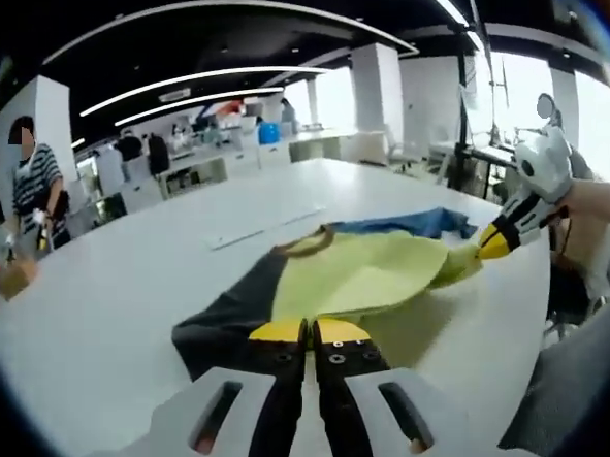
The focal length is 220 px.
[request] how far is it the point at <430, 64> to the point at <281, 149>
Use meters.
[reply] Approximately 3.728 m
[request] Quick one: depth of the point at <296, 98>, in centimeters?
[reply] Approximately 544.8 cm
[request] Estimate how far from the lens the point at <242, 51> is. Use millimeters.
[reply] Approximately 3038 mm
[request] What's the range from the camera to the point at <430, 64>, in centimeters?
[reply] Approximately 292.3 cm
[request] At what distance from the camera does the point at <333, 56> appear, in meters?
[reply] Approximately 3.717 m
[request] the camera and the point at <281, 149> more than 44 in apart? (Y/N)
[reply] Y
